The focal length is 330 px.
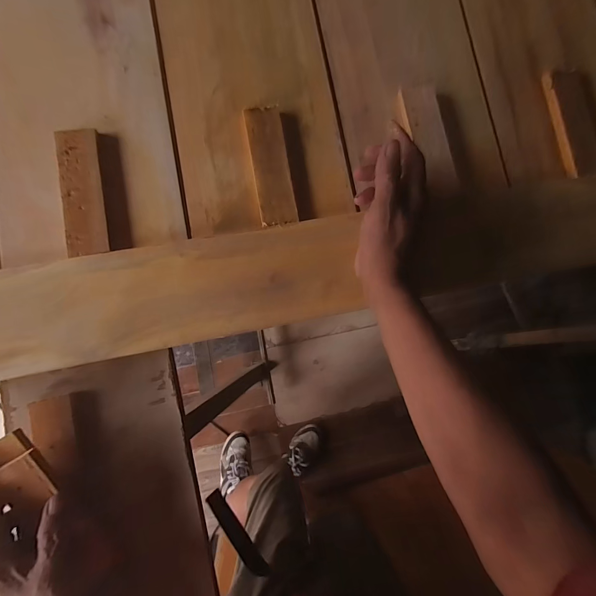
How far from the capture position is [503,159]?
442 millimetres

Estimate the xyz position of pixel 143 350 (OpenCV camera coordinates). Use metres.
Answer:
(-0.172, 0.058, 0.370)

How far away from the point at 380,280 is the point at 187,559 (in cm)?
37.8

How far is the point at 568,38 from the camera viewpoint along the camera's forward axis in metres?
0.465

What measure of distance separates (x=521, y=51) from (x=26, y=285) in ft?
2.287

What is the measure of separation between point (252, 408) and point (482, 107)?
1.120 m

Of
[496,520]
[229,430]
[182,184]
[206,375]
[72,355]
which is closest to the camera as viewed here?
[496,520]

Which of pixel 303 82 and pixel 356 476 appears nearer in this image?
pixel 303 82

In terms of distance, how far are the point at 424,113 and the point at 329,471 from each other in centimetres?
111.8

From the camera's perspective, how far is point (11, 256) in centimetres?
37.3

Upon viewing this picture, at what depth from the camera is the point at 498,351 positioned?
1.127 metres

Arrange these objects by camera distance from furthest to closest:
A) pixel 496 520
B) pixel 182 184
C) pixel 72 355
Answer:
pixel 182 184
pixel 72 355
pixel 496 520

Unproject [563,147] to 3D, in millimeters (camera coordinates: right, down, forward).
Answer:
(359, -203, 447)

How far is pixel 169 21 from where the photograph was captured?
1.378ft

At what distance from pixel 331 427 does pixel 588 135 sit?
110.2 cm

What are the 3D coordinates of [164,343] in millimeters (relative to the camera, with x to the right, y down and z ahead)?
(-150, 51, 372)

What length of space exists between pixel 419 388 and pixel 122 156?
423mm

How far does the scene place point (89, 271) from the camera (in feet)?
1.187

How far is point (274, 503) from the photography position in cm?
64.6

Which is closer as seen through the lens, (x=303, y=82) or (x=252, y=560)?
(x=303, y=82)

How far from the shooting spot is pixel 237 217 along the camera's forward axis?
1.329 ft

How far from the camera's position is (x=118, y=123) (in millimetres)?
398

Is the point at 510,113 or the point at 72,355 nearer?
the point at 72,355
